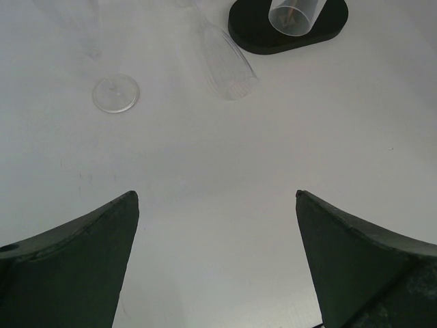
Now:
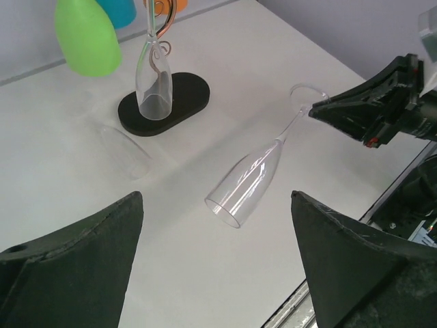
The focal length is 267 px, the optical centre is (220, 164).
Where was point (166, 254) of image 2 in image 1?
[245, 197]
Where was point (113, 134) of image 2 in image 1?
[217, 40]
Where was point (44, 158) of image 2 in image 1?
[137, 46]
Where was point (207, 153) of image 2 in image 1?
[324, 95]
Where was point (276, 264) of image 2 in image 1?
hidden
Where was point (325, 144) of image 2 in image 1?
out of view
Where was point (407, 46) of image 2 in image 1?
out of view
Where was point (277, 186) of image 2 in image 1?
[402, 164]
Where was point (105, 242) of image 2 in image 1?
on the gripper
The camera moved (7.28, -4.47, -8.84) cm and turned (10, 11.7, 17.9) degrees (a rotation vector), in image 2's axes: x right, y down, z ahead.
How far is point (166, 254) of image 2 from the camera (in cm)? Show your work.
In image 1: (245, 197)
Lens distortion: small
Corrected for the turn = (245, 197) rotated by (-10, -11.7, -17.9) degrees = (208, 244)
Shift in x = 208 - 166 = 42 px
Pixels from centre = 208 - 220 = -12 px
Depth = (focal length × move right - pixels from centre × move ahead) / shift = (267 × 7.28 - (-12) × (-8.84)) / 42 = (1943.76 - 106.08) / 42 = 1837.68 / 42 = 43.8 cm
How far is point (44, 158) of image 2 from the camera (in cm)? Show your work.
In image 1: (137, 46)
Lens distortion: small
Corrected for the turn = (137, 46) rotated by (-10, -11.7, -17.9) degrees = (51, 129)
Shift in y = 129 - 158 = -29 px
Pixels from centre = 129 - 164 = -35 px
Depth = (focal length × move down - pixels from centre × move ahead) / shift = (267 × (-4.47) - (-35) × (-8.84)) / (-29) = (-1193.49 - 309.4) / (-29) = -1502.89 / (-29) = 51.8 cm
